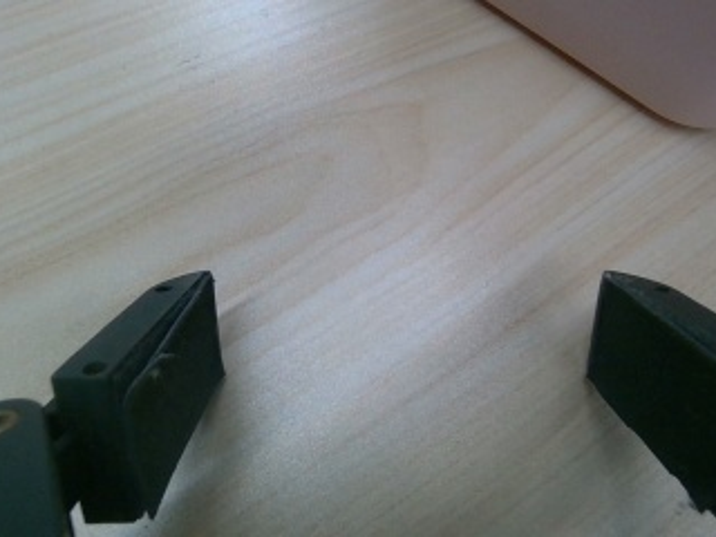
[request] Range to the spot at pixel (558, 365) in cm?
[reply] 10.5 centimetres
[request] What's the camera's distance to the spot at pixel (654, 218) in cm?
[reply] 12.1 centimetres
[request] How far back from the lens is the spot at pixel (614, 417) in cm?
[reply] 10.0 centimetres
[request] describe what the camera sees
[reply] Two dark gripper fingers are open over a pale wood-grain surface, with part of a pinkish, round-cornered object at the top right.
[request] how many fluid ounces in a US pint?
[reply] There are 16 US fluid ounces in a US pint.
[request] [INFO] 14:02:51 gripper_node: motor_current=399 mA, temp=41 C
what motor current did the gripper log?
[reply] The logged motor current was 399 mA.
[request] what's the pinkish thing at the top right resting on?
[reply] It's resting on a light wood-grain surface.
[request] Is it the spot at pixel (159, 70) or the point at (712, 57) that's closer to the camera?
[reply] The point at (712, 57)
